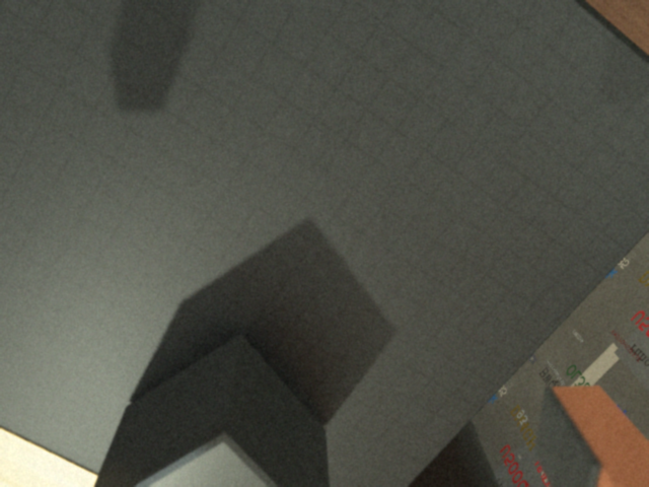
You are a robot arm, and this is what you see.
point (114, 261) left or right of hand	left
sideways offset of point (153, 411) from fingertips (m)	left: 0.030
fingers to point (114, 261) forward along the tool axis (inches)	2.2
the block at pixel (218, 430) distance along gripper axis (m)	0.021
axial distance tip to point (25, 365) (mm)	57
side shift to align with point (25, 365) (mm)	left: 67
